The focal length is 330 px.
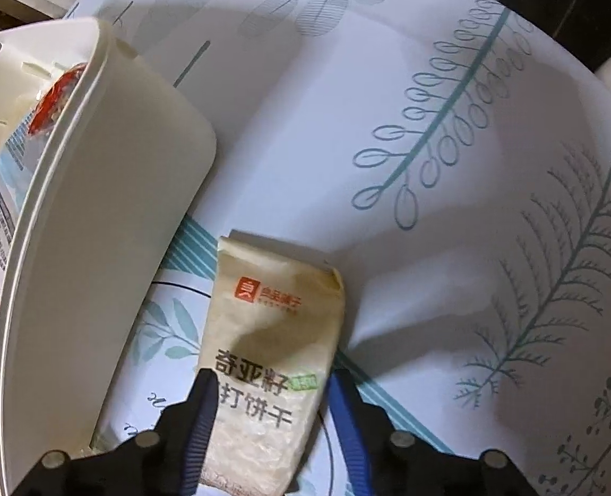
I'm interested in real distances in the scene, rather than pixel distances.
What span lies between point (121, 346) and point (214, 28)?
7.66 inches

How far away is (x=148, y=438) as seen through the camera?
0.07 metres

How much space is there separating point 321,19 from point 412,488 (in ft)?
0.67

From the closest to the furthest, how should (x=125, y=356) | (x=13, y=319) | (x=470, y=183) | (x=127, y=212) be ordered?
(x=13, y=319) → (x=127, y=212) → (x=470, y=183) → (x=125, y=356)

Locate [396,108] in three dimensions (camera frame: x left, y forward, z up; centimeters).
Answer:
(-4.3, 13.8, 6.5)

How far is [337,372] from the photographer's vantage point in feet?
0.38

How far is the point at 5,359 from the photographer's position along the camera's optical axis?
0.07 metres

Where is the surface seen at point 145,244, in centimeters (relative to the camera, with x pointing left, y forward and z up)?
(6.8, 12.8, 0.3)

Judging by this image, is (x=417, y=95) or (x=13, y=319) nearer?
(x=13, y=319)

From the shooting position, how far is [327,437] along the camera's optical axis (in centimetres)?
13.5

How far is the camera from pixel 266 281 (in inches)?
5.49

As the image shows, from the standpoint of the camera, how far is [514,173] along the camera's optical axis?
4.89 inches

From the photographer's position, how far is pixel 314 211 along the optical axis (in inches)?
5.65

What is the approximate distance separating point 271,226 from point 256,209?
1.1 centimetres

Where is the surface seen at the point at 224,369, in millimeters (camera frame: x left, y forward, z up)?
(36, 137, -54)

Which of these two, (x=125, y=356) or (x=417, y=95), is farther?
(x=125, y=356)

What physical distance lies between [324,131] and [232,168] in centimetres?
4.7

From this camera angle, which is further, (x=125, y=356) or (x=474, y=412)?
(x=125, y=356)

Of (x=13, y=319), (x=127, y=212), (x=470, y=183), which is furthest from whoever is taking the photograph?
(x=470, y=183)

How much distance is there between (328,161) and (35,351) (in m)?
0.14

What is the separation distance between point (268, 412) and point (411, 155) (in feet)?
0.43

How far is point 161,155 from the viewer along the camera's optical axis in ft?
0.35

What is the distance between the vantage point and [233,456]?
0.14 metres
